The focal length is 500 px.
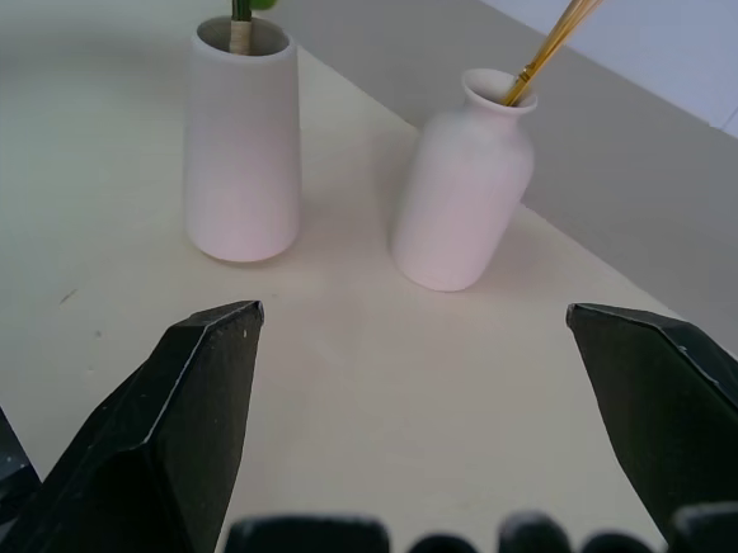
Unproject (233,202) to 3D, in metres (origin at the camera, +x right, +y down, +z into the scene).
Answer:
(-0.082, -0.045, 0.305)

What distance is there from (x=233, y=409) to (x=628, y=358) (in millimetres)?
66

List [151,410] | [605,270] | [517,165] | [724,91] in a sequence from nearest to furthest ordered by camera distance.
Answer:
[151,410] → [517,165] → [605,270] → [724,91]

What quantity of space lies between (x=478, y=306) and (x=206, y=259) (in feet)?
0.643

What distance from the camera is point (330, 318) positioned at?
332 millimetres

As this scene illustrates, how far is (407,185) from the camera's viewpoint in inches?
12.96

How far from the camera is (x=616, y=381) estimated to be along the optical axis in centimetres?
8.5

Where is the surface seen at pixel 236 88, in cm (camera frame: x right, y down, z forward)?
(-6.8, -9.7, 25.6)

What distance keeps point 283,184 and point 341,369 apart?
12.0cm

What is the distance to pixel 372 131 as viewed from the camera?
1.634 ft

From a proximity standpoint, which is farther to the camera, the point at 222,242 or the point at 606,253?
the point at 606,253

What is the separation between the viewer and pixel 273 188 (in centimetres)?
30.9

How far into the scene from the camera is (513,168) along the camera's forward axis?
0.298 metres

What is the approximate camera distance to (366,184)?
0.435m

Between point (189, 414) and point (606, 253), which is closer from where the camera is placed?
point (189, 414)

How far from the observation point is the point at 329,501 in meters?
0.249

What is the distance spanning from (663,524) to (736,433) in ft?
0.070

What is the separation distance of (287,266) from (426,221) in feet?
0.338

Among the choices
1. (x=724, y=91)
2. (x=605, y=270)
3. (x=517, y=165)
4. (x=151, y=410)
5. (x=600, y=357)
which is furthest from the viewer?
(x=724, y=91)

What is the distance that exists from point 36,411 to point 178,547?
0.790 feet

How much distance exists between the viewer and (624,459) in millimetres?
83

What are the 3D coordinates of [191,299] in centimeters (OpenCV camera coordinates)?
(-11.2, 1.5, 31.8)

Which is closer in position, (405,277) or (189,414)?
(189,414)
